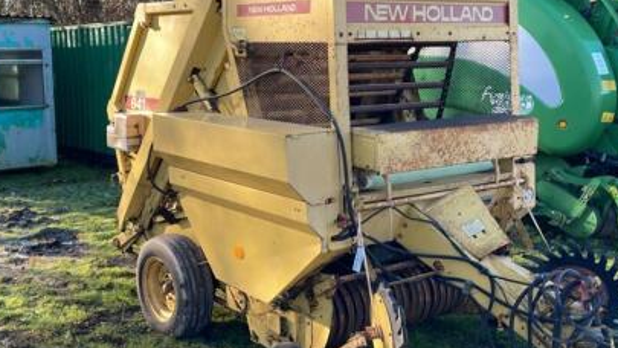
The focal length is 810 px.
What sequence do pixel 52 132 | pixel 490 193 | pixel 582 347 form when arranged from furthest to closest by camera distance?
1. pixel 52 132
2. pixel 490 193
3. pixel 582 347

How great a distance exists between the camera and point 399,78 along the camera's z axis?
493cm

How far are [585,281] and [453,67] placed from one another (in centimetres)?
158

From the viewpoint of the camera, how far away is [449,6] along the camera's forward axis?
436 centimetres

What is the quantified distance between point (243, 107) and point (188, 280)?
110 cm

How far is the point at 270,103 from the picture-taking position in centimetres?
456

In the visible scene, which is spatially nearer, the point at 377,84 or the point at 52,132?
the point at 377,84

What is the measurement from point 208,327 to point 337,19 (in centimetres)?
220

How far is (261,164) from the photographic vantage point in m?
3.94

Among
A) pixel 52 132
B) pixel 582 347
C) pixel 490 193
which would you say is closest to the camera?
pixel 582 347

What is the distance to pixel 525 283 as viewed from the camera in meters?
4.07

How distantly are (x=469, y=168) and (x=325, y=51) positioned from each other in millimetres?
1128

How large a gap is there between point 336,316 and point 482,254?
2.64 ft

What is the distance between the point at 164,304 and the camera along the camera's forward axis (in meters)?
5.22

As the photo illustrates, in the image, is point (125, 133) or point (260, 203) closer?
point (260, 203)

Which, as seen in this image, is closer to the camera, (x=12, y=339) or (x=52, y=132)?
(x=12, y=339)

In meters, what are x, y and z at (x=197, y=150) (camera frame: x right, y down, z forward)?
(-0.62, -0.13, 4.47)

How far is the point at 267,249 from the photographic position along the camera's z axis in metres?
4.19

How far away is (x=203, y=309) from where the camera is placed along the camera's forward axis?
4.87 meters

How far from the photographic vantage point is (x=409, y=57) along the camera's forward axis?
490 centimetres

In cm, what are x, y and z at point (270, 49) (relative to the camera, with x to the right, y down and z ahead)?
(-21, -69, 448)

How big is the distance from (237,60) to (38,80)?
25.5ft

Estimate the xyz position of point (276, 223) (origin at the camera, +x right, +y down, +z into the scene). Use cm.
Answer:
(-16, 25, 408)
